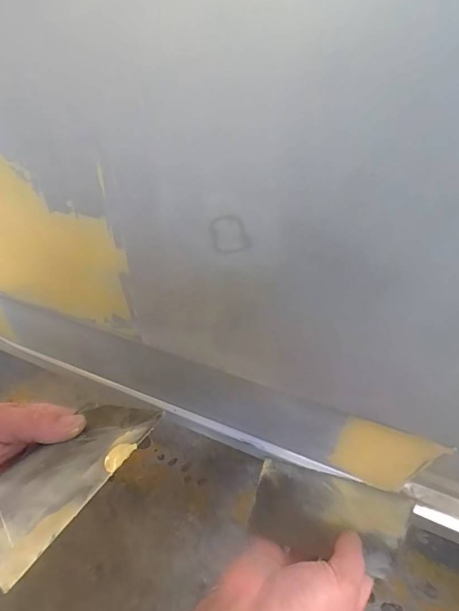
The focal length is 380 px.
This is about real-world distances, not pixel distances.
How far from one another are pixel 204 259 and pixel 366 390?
14.0 centimetres

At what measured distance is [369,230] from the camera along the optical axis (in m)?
0.204

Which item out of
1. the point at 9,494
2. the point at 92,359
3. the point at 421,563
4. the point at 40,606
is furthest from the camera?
the point at 421,563

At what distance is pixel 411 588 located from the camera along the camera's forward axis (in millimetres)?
516

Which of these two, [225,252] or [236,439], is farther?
[236,439]

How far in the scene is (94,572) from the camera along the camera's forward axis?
0.518m

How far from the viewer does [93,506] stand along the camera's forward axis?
0.604 m

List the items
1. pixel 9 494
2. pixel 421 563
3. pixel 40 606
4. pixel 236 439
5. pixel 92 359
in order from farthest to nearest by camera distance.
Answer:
pixel 421 563 → pixel 40 606 → pixel 92 359 → pixel 236 439 → pixel 9 494

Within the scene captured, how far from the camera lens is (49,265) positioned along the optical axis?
13.40 inches

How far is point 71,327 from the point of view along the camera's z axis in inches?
15.82

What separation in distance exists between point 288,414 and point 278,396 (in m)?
0.027

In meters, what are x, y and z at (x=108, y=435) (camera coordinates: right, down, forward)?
(-0.082, 0.088, 0.243)

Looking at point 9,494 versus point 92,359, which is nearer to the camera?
point 9,494

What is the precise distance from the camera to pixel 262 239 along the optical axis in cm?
22.6

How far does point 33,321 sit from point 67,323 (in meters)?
0.067

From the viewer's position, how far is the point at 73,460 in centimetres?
22.2

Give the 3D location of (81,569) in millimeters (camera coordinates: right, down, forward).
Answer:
(-221, 394, 519)

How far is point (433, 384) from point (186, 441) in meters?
0.589

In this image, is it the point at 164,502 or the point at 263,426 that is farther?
the point at 164,502

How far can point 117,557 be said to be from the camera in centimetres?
53.8

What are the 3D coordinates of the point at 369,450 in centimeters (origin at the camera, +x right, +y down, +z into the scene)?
(11.2, 11.7, 30.2)

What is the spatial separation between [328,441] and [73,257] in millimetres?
270

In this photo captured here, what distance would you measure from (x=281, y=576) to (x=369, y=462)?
12.4 cm
